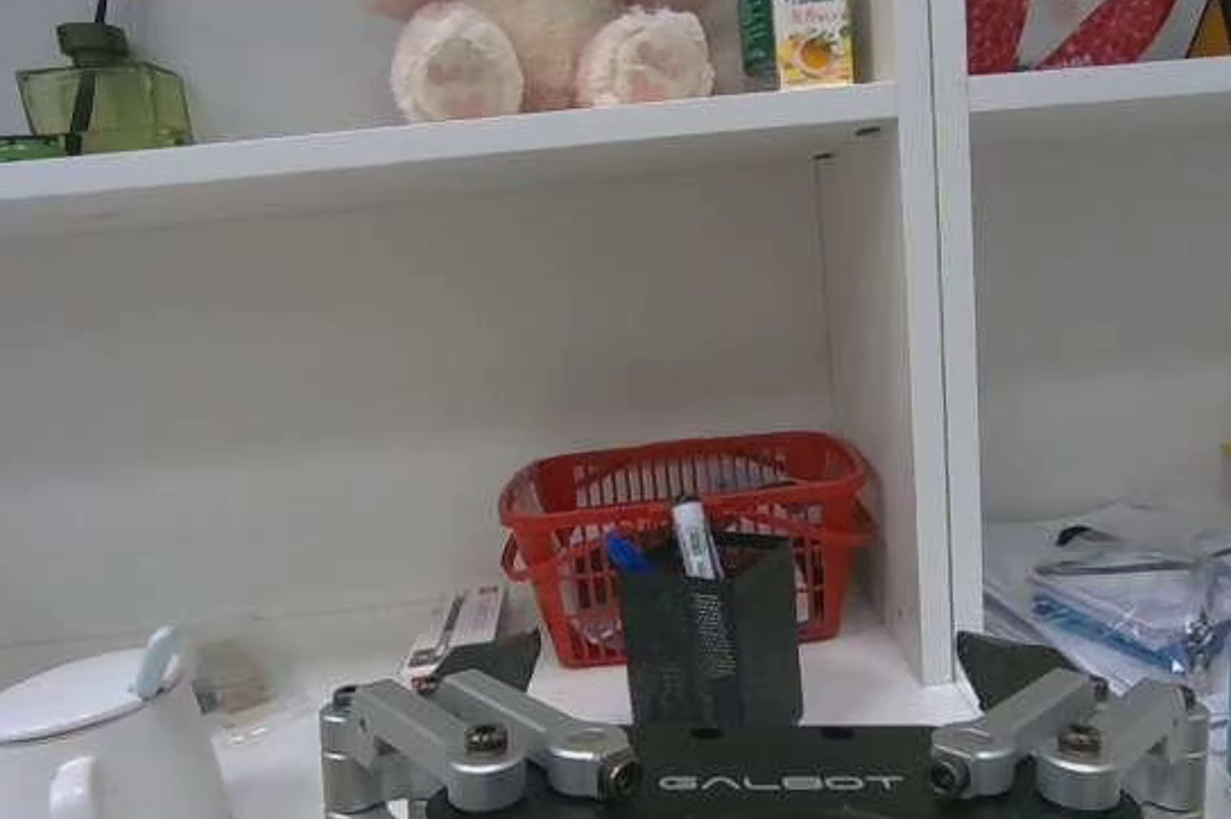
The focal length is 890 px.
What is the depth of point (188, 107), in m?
0.659
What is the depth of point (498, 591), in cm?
69.6
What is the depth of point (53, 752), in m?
0.380
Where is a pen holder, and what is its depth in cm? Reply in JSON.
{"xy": [709, 643], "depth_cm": 44.7}
